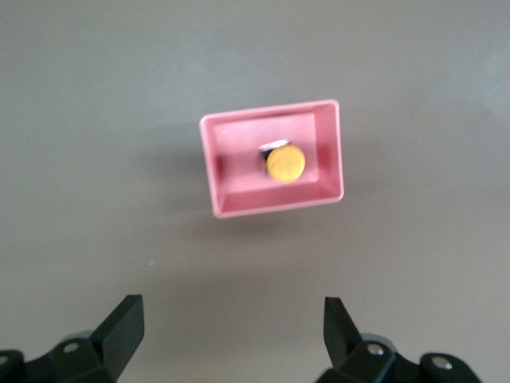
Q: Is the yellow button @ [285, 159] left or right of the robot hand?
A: Right, I think.
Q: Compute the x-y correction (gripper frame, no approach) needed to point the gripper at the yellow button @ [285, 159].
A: It's 0.042 m to the right and 0.075 m up.
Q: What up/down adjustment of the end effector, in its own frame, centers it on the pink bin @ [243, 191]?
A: For the arm to point straight at the pink bin @ [243, 191], its up/down shift in the gripper's own frame is 0.034 m up.
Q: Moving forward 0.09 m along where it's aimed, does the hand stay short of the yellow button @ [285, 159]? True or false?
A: true
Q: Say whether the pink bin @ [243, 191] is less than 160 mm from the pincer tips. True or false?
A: false
